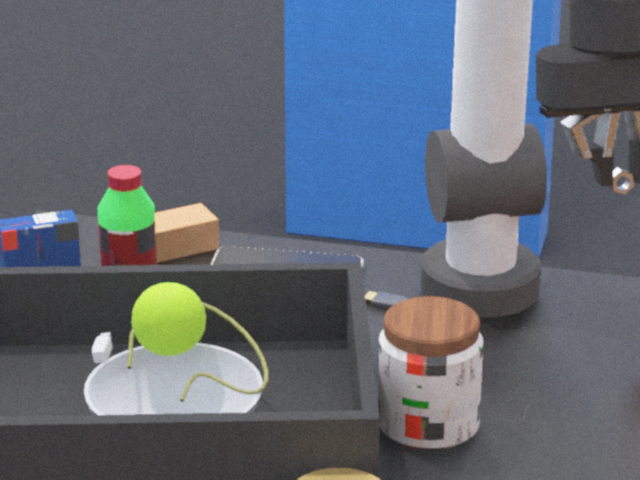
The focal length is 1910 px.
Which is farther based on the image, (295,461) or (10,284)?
(10,284)

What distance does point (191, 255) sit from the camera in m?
1.85

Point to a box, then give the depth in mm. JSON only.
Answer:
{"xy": [185, 232], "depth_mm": 1840}

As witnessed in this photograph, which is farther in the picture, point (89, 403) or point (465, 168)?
point (465, 168)

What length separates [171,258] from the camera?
184.4cm

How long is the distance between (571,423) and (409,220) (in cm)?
162.2

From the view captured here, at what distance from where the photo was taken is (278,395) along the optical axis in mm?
1614

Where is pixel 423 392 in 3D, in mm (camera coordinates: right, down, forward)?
(82, 121, 1513)

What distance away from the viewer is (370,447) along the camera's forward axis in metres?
1.46

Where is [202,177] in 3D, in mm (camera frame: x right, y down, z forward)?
(-214, -114, 3467)

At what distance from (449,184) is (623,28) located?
0.41 meters

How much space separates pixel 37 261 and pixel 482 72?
444 mm

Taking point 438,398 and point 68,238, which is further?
point 68,238

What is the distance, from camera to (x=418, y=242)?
320.4 cm

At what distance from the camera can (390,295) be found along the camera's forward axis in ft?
5.79

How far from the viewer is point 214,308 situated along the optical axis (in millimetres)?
1622

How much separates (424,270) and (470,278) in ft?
0.15

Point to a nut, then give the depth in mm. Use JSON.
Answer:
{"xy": [627, 184], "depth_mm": 1358}

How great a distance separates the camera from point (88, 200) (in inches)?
133.04
